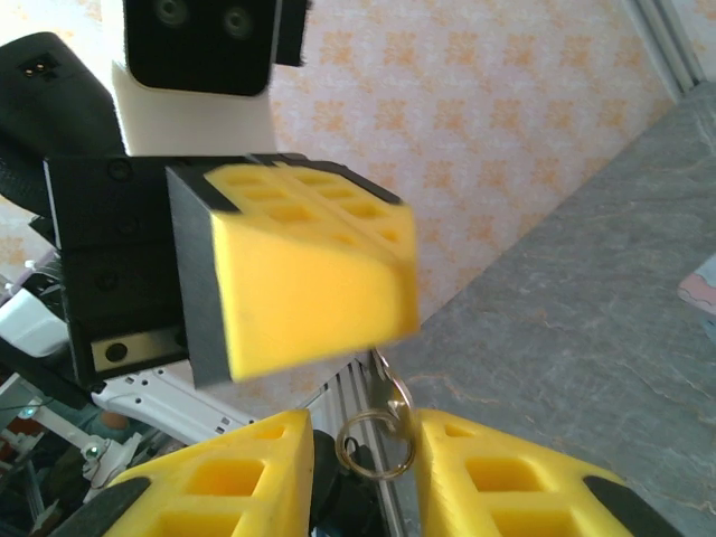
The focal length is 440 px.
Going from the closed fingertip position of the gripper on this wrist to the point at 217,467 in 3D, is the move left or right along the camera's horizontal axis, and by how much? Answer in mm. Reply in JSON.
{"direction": "left", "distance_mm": 24}

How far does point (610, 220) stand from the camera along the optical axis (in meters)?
0.588

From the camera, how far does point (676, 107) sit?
0.667 m

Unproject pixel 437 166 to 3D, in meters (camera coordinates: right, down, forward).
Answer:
(0.123, -0.161, 0.712)

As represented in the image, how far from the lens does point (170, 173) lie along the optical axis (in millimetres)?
104

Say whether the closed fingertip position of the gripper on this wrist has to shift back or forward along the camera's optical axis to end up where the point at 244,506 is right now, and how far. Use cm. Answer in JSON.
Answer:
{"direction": "back", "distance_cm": 3.5}

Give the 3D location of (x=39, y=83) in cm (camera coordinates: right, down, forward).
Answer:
(-12.1, -6.8, 16.3)

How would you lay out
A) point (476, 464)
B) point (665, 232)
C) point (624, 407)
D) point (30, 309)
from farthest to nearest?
point (665, 232)
point (624, 407)
point (30, 309)
point (476, 464)

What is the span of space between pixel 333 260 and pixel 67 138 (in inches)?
5.86

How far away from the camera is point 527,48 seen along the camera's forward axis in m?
0.673

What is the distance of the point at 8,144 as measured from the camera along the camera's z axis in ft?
0.535

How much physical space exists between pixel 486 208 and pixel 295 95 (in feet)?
1.185

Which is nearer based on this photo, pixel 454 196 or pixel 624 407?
pixel 624 407

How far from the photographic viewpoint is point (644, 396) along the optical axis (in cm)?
39.3

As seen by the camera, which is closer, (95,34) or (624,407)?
(624,407)

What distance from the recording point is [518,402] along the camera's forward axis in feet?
1.595

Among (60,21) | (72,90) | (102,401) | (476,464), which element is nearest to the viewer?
(476,464)

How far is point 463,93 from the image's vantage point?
2.234ft

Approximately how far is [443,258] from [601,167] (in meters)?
0.317

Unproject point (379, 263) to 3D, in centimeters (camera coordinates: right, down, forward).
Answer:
(0.3, 0.0, 7.9)

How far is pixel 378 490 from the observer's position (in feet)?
1.743

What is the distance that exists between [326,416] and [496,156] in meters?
0.518

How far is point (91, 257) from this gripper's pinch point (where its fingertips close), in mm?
86

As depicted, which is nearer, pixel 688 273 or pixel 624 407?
pixel 624 407

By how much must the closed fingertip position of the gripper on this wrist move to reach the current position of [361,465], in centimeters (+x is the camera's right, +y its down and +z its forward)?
(-0.1, 23.4, 49.0)

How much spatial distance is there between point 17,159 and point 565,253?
0.605 meters

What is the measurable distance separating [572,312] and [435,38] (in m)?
0.439
